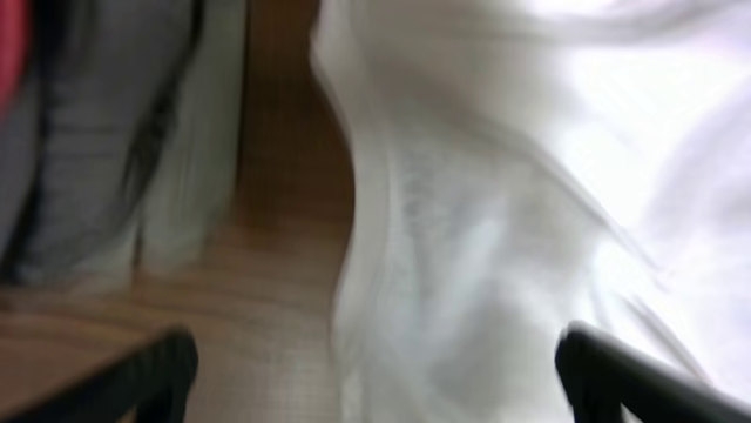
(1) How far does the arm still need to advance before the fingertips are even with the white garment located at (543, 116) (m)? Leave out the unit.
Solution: 0.111
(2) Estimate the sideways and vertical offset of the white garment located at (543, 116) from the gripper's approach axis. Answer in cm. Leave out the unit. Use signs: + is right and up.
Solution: [+7.9, +3.4]
